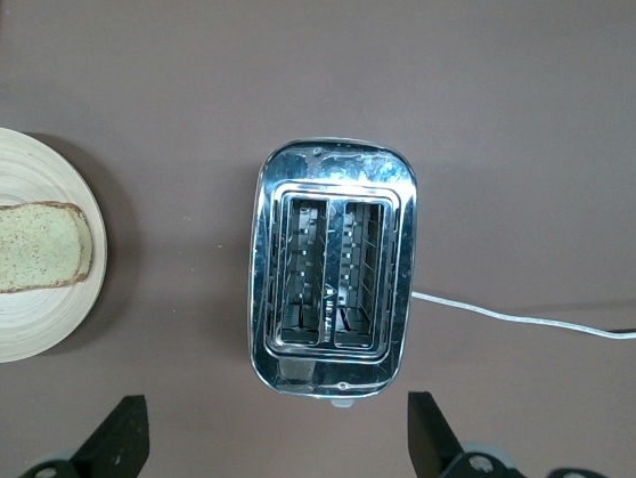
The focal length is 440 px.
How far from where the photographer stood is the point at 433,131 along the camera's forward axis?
0.581 metres

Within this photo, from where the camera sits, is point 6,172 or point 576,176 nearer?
point 6,172

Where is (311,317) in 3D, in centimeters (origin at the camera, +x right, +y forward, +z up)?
(-0.7, 50.4, -9.0)

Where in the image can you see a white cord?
(532, 321)

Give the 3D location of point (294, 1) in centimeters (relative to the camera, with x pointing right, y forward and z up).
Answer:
(-3.0, 56.1, 30.3)

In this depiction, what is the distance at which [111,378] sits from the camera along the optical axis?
602 mm

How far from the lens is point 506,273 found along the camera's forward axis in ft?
1.971

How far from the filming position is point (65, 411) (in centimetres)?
60.5

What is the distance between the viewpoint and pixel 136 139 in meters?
0.573

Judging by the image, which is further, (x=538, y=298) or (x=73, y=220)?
(x=538, y=298)

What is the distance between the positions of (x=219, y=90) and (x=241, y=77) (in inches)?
1.31

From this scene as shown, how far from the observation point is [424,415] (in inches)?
5.13

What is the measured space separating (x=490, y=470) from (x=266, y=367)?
0.341m

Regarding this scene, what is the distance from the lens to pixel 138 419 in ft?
0.458

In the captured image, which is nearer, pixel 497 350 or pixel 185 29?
pixel 185 29

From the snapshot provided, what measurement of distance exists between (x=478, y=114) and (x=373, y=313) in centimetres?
31.7

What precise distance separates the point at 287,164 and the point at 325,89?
0.703ft

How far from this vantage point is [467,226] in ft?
1.947
